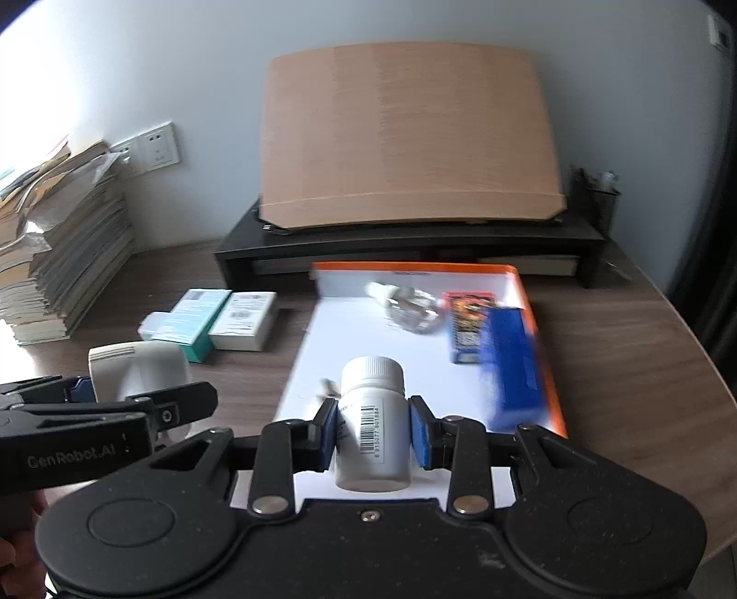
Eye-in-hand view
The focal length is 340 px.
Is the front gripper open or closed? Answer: The front gripper is closed on a white bottle.
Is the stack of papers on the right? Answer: No, on the left.
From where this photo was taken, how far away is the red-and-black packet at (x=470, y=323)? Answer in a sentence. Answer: The picture puts the red-and-black packet at (x=470, y=323) at a depth of 12.9 in.
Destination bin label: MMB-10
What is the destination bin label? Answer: The destination bin label is MMB-10.
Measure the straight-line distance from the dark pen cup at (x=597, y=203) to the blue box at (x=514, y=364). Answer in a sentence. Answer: The direct distance between the dark pen cup at (x=597, y=203) and the blue box at (x=514, y=364) works out to 15.7 in.
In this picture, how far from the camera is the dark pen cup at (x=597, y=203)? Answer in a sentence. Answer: The dark pen cup at (x=597, y=203) lies at roughly 17.3 in from the camera.
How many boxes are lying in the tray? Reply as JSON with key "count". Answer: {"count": 2}
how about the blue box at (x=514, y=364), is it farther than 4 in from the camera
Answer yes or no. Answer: Yes
